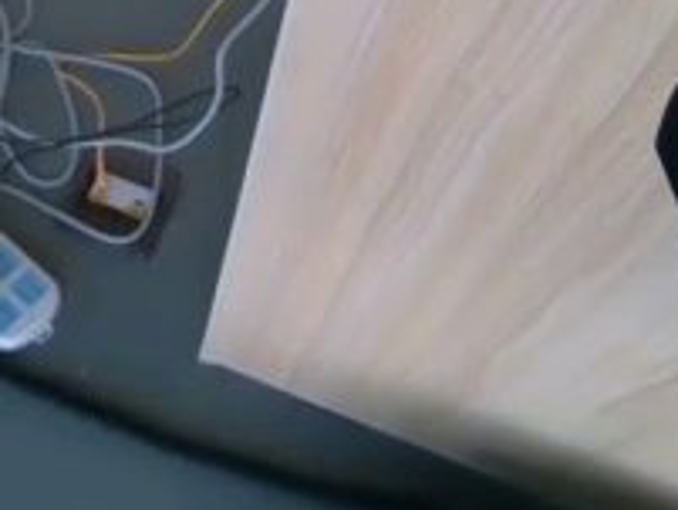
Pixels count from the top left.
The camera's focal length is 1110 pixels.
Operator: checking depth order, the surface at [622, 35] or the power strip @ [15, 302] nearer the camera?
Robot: surface at [622, 35]
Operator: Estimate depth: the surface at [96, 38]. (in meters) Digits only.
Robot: 1.107
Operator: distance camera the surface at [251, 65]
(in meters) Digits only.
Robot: 1.137
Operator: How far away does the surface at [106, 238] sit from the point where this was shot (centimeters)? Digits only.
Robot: 104.6
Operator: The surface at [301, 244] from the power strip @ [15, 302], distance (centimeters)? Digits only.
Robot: 36.5
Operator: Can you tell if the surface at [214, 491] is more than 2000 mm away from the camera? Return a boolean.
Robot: false
